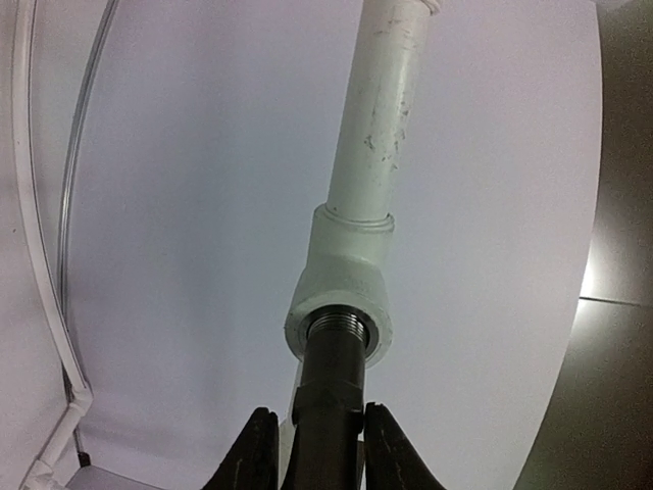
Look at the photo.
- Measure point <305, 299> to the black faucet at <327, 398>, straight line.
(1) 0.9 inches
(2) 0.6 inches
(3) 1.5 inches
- 3
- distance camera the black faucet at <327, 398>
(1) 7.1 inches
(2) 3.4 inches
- 2
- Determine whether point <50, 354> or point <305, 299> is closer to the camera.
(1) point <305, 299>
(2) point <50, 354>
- 1
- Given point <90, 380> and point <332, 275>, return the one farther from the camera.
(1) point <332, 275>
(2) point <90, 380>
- 2
